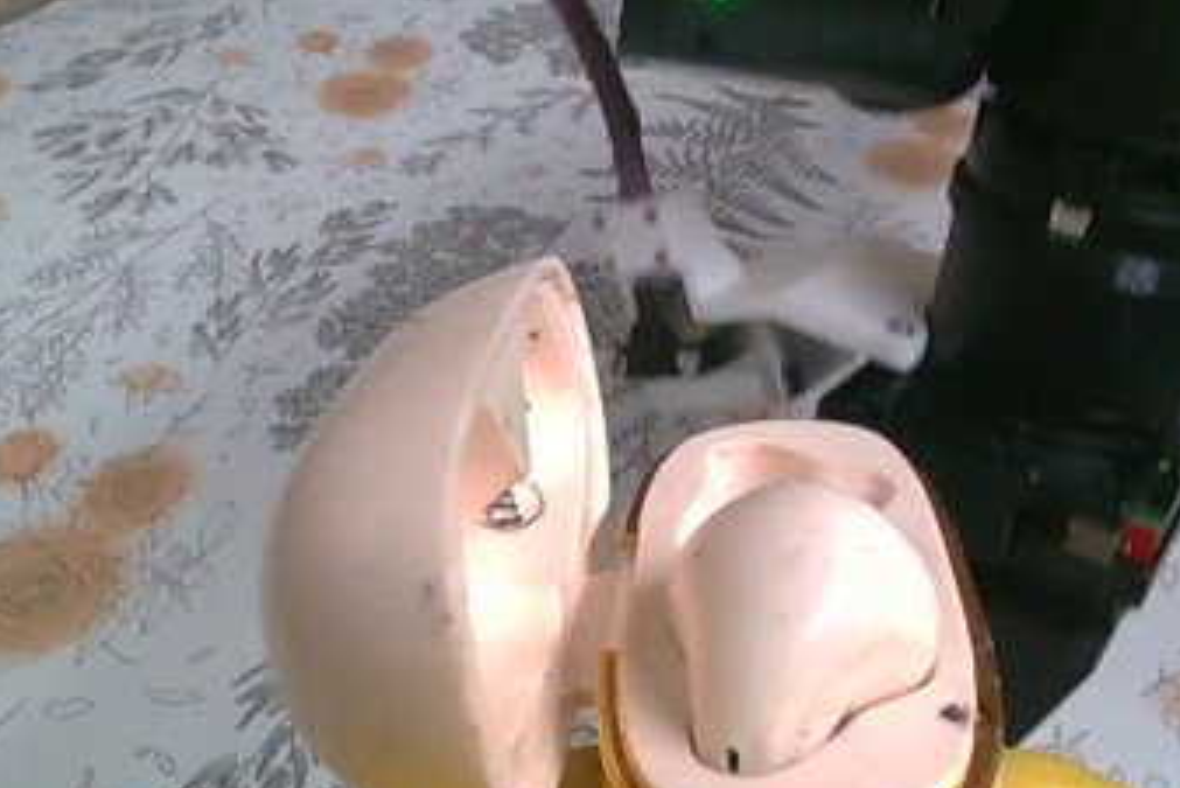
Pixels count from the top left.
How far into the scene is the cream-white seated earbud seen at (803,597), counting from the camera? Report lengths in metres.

about 0.068m

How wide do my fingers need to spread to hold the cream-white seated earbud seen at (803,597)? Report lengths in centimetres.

about 1.4cm

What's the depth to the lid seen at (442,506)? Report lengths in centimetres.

about 6.7cm

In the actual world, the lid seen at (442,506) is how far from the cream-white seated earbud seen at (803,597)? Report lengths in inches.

about 0.7in

